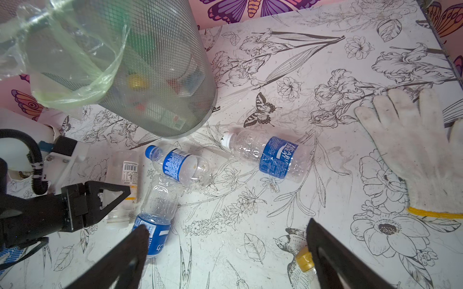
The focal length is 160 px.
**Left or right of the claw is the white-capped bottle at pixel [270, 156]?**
right

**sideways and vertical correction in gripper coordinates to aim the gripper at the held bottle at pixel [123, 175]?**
left by 0.239 metres / down by 0.144 metres

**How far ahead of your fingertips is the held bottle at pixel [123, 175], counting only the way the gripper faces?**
0.237 metres

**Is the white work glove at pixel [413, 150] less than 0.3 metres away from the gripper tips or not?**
no

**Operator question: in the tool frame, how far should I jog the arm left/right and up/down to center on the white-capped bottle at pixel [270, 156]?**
right by 0.071 metres / down by 0.055 metres

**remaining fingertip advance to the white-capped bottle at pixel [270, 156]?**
0.172 metres

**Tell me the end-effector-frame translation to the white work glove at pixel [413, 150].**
right by 0.313 metres / down by 0.048 metres / forward by 0.181 metres

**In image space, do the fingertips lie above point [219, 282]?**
yes

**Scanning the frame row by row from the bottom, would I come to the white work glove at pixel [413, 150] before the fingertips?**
no

